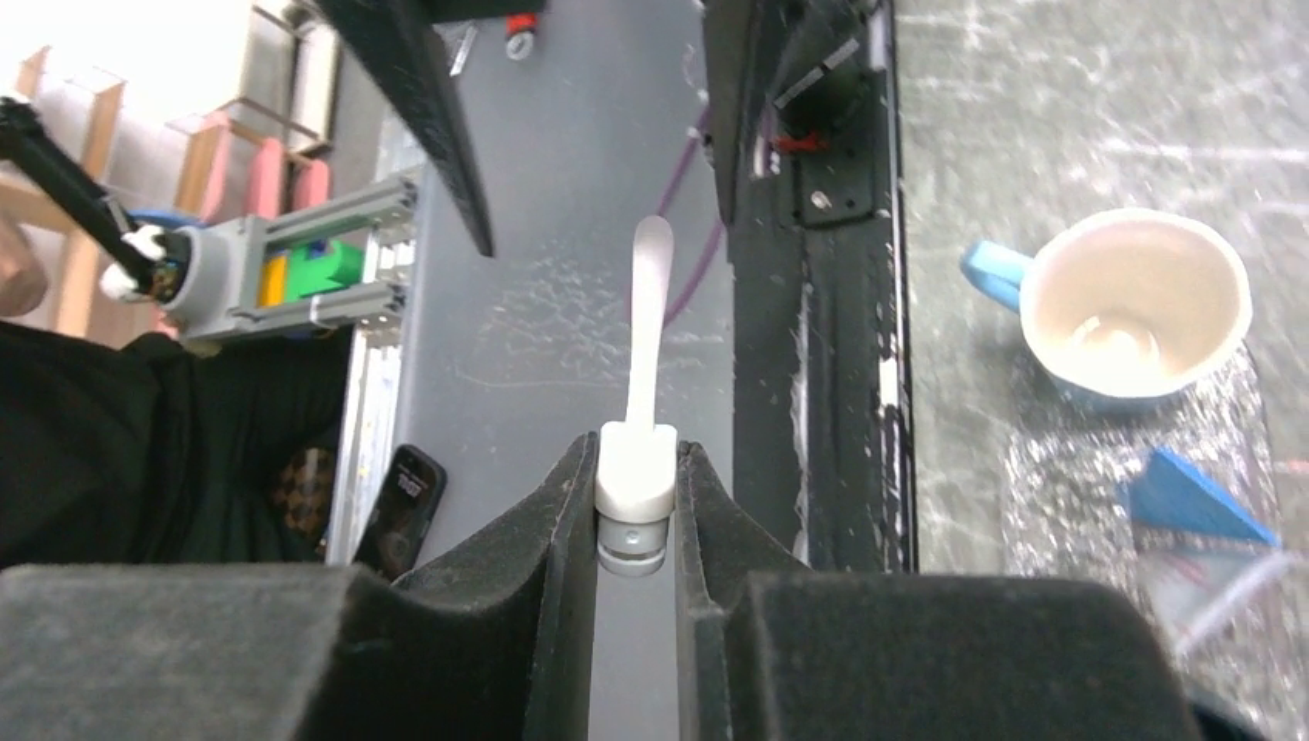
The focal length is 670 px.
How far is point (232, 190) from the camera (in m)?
2.100
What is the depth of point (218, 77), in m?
2.239
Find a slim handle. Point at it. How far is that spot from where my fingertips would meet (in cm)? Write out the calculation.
Where the fingertips would meet: at (640, 451), depth ≈ 14.9 cm
Slim handle: at (993, 266), depth ≈ 32.8 cm
Forward = object depth − fingertip depth = 32.8 − 14.9 = 17.9 cm
Right of the fingertips ≈ 16.7 cm
Down from the fingertips ≈ -6.8 cm
Total distance = √(forward² + right² + down²) = √(17.9² + 16.7² + (-6.8)²) = 25.4 cm
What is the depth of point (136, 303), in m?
0.833
